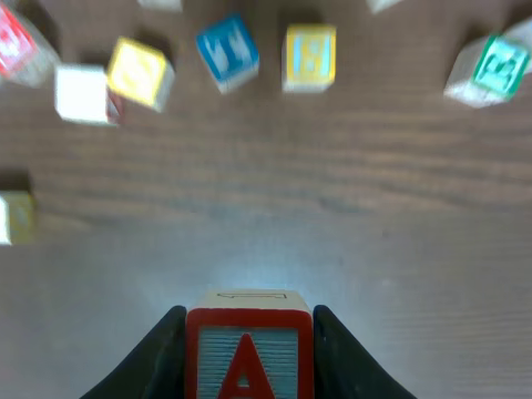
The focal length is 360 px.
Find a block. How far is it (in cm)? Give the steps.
Location: (226, 48)
Opposite edges: (207, 65), (252, 42)
Size in the image = √((252 − 207)² + (65 − 42)²) = 51 px
Physical size ≈ 3.1 cm
Distance = focal length × physical size / size in the image = 360 × 3.1 / 51 = 21.9 cm
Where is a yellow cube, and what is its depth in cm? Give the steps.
Location: (141, 72)
Opposite edges: (131, 99), (151, 47)
Size in the image = √((151 − 131)² + (99 − 47)²) = 56 px
Physical size ≈ 3.3 cm
Distance = focal length × physical size / size in the image = 360 × 3.3 / 56 = 21.2 cm
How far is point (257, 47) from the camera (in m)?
0.247
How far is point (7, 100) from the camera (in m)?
0.250
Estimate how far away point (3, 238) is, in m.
0.230
